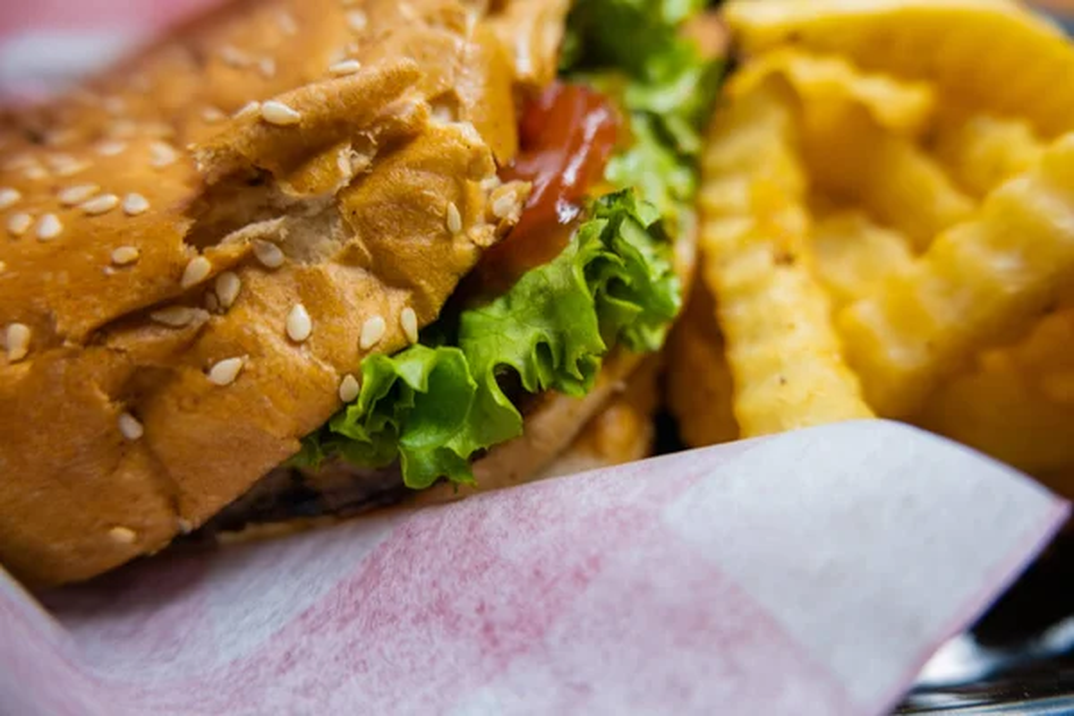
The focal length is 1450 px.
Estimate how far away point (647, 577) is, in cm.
12.2
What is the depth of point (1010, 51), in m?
0.16
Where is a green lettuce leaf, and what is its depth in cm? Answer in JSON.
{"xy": [511, 342], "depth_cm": 13.9}
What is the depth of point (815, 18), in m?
0.17
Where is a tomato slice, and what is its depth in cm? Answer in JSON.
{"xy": [554, 176], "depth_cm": 14.9}
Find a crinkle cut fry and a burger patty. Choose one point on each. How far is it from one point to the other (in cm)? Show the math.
Crinkle cut fry: pixel (770, 272), depth ~ 15.5 cm
Burger patty: pixel (328, 487), depth ~ 14.9 cm
Offset in the image plane ~ 5.2 cm
Depth offset = 15.5 - 14.9 = 0.6 cm
Distance = sqrt(offset in the image plane**2 + depth offset**2) = sqrt(5.2**2 + 0.6**2) = 5.2 cm
